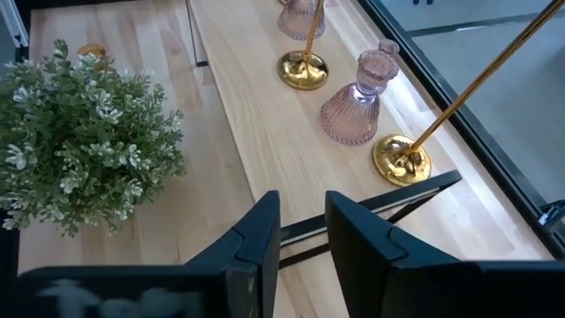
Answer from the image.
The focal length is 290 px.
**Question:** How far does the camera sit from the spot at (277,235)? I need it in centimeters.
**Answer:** 8.7 cm

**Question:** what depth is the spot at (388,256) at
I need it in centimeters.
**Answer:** 6.2 cm

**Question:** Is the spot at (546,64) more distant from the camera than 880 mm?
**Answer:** yep

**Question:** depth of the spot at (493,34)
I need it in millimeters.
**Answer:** 2264 mm

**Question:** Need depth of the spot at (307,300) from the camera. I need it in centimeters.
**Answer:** 37.5 cm

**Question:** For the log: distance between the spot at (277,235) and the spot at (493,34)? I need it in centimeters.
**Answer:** 294.0 cm

